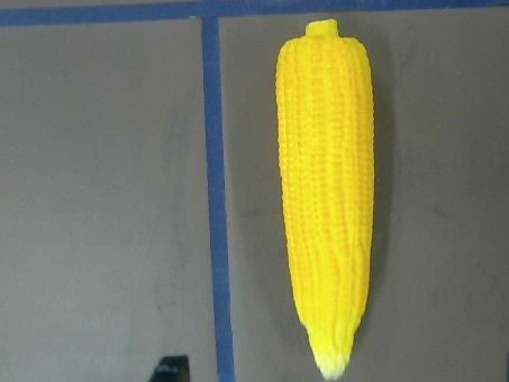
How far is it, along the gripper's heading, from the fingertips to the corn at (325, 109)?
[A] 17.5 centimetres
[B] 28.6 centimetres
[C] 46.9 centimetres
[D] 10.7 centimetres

[D] 10.7 centimetres

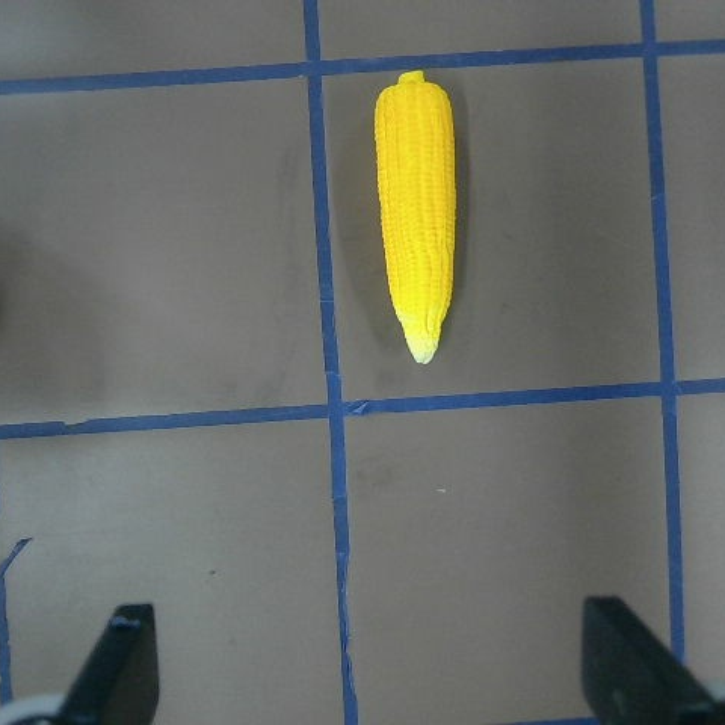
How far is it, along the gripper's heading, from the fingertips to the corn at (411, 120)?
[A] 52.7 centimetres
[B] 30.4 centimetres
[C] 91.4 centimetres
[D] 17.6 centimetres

[B] 30.4 centimetres

